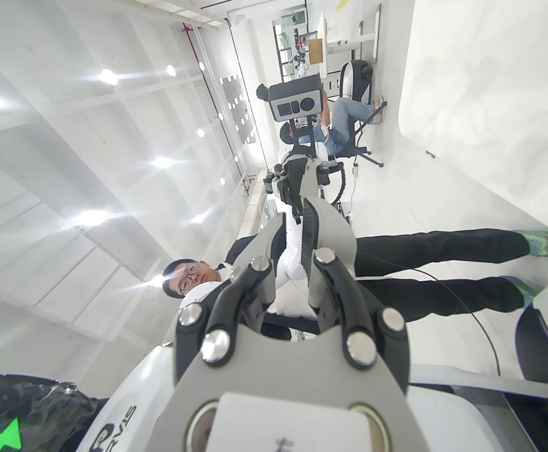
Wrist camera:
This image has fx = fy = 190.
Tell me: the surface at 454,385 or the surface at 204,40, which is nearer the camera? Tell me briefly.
The surface at 454,385, I think.
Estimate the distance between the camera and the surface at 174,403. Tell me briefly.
About 0.05m.
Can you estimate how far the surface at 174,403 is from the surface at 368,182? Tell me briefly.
It's about 3.28m.
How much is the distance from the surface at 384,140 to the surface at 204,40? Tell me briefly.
Around 6.72m, point to point.
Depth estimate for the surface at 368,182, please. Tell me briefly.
Roughly 3.03m from the viewpoint.
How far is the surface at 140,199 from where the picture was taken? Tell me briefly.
Around 4.09m.
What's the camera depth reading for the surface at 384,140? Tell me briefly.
2.30m from the camera.
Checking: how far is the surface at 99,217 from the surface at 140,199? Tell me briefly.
Just about 0.73m.
